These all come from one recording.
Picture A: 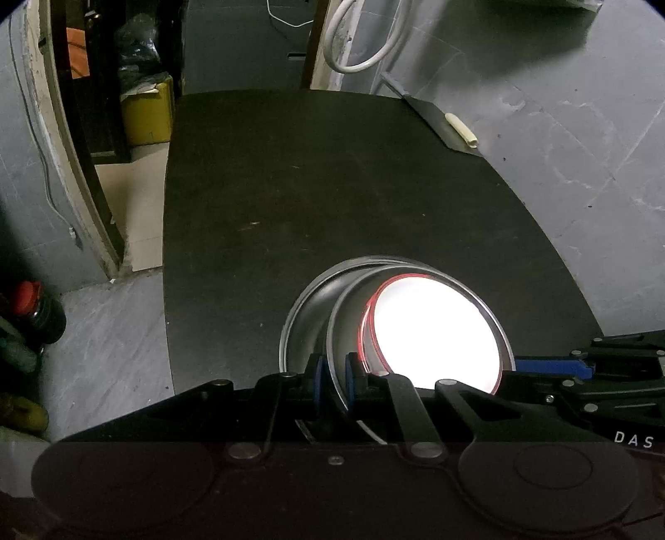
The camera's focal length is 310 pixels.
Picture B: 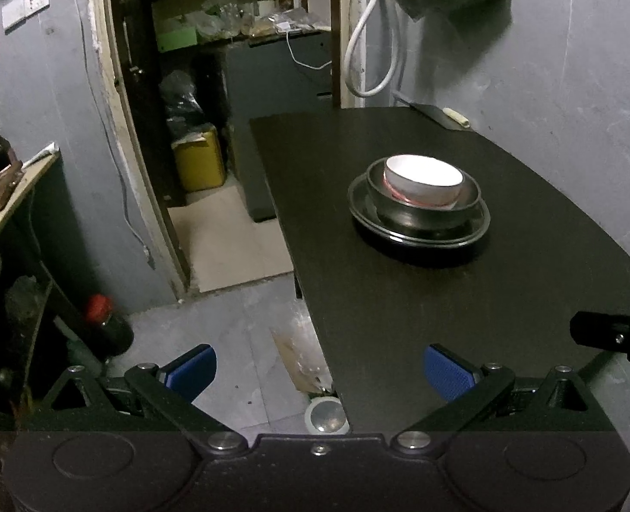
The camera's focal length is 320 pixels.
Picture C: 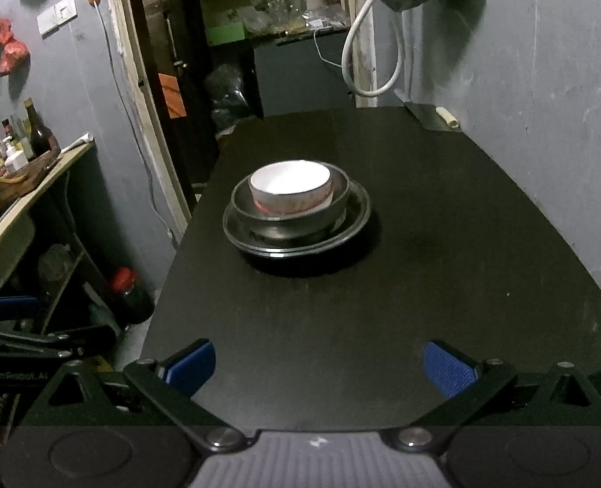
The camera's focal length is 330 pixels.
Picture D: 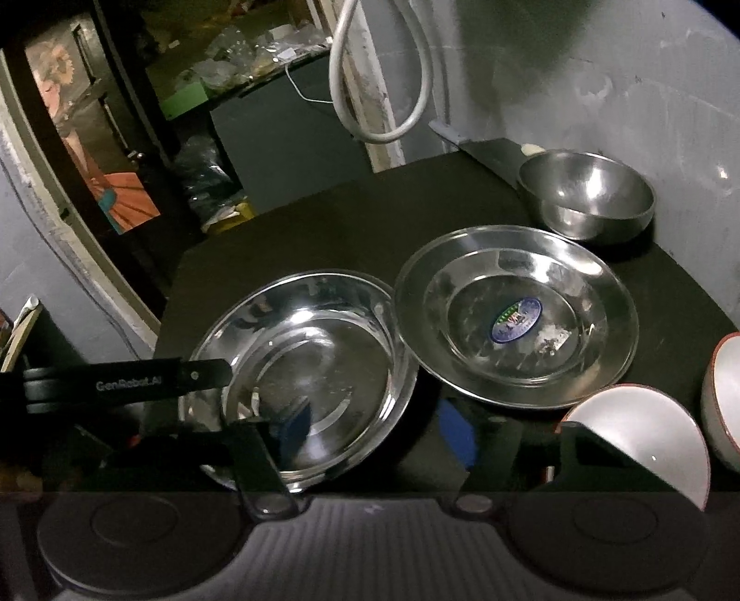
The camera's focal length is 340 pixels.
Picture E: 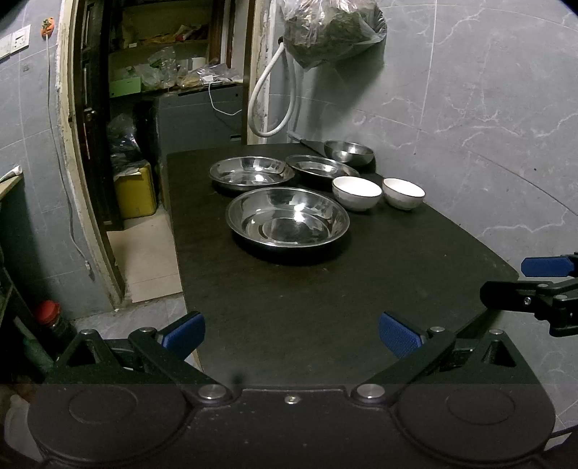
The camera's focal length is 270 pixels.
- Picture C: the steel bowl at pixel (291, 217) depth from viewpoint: 31.2 centimetres
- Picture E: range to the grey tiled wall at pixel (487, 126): 34.6 centimetres
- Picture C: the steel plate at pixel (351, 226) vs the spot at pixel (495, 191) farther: the spot at pixel (495, 191)
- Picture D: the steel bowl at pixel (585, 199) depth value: 25.4 centimetres
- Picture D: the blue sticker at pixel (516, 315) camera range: 21.5 centimetres
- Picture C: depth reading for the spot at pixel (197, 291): 32.9 centimetres
